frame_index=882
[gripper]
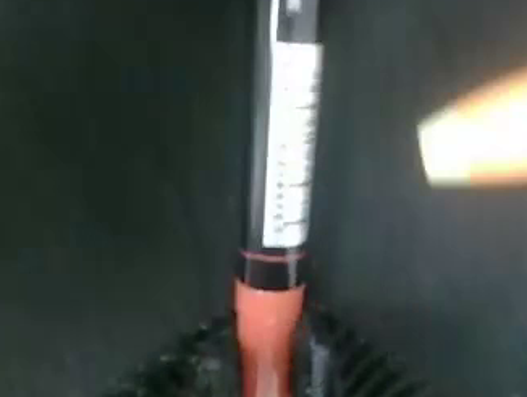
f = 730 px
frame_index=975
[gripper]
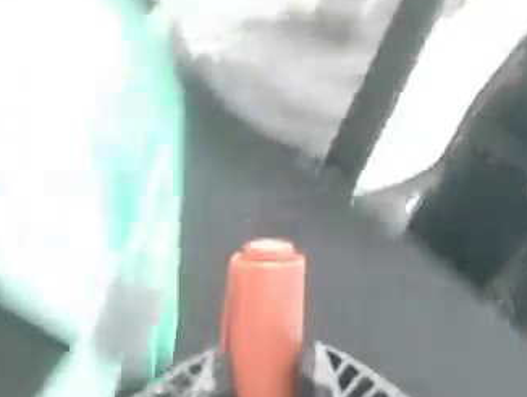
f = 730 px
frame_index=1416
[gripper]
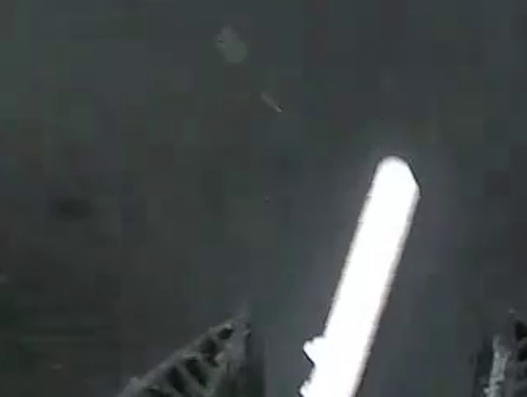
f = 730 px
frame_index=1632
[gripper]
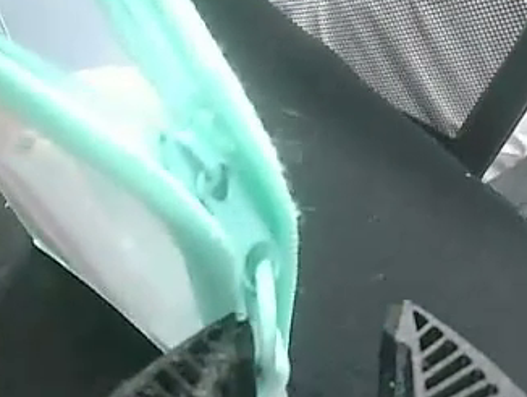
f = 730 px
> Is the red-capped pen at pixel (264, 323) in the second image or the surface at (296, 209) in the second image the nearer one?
The red-capped pen at pixel (264, 323) in the second image.
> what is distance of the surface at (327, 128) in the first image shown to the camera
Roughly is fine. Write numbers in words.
Eleven centimetres.
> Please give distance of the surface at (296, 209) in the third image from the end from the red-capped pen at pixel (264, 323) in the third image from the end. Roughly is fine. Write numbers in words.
Thirty-four centimetres.
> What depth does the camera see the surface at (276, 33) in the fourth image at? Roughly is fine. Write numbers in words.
Fifty-three centimetres.
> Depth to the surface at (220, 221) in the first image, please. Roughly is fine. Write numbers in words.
Twelve centimetres.
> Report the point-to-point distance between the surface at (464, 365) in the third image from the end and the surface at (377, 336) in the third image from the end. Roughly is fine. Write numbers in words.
Six centimetres.
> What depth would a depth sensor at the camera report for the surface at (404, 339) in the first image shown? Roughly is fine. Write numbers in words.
Twelve centimetres.
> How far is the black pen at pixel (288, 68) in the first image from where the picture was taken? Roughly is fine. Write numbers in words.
Ten centimetres.
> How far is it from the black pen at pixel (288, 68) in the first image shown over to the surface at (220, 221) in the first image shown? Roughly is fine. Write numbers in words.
Three centimetres.
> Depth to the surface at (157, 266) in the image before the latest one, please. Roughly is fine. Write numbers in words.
Twenty-five centimetres.
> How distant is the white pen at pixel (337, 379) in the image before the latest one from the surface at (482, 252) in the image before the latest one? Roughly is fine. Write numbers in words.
Six centimetres.
